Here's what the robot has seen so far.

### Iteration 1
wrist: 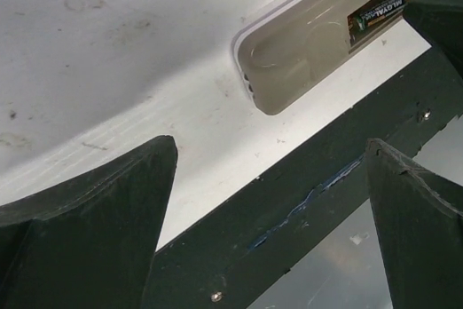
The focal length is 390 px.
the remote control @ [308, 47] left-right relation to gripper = right

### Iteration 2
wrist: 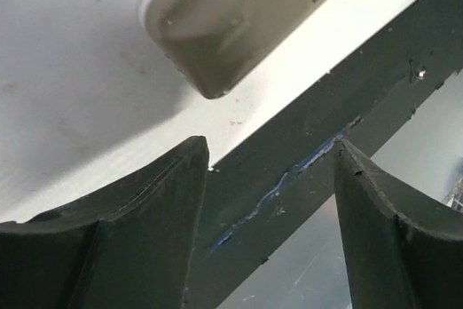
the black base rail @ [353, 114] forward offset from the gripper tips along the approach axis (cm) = 8.4
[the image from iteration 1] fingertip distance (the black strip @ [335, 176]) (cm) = 17.4
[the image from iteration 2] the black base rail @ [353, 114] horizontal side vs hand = right
